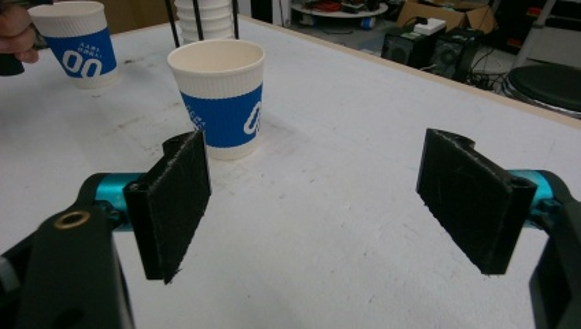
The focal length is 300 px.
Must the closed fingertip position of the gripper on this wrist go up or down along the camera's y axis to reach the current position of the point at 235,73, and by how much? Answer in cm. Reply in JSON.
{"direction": "up", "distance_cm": 7.4}

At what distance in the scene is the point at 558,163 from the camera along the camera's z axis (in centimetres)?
28.7

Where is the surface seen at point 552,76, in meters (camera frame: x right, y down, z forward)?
(0.844, -0.283, 0.952)

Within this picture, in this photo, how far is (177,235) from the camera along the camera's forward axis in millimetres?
84

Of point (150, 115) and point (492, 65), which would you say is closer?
point (150, 115)

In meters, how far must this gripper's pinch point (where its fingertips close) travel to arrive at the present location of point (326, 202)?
0.136

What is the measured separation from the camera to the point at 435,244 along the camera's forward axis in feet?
0.704

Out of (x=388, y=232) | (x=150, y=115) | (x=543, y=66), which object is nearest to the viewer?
(x=388, y=232)

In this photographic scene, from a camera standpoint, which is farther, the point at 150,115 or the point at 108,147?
the point at 150,115

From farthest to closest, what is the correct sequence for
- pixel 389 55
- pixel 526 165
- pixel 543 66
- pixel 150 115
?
1. pixel 389 55
2. pixel 543 66
3. pixel 150 115
4. pixel 526 165

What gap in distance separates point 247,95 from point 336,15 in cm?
282.0

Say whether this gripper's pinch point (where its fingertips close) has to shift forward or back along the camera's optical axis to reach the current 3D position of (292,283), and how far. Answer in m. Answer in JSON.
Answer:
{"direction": "forward", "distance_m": 0.079}

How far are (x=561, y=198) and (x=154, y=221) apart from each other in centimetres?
10.0

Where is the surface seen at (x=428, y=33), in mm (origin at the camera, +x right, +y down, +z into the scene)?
(687, -651, 1478)

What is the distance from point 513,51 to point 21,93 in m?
2.903

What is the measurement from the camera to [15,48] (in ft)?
0.889

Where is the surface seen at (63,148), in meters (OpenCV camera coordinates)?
(-0.227, -0.015, 0.296)

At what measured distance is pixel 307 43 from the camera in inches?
21.37

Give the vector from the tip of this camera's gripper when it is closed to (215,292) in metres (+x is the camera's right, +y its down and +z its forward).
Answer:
(-0.056, 0.074, 0.073)

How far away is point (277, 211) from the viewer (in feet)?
0.776

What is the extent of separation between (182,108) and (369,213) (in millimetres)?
249

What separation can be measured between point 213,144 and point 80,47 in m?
0.241

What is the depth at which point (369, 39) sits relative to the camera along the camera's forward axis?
2.594 m

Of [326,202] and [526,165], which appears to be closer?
[326,202]

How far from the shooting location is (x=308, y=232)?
22.1cm

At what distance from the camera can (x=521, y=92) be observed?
90.5 cm

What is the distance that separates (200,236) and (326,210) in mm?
98
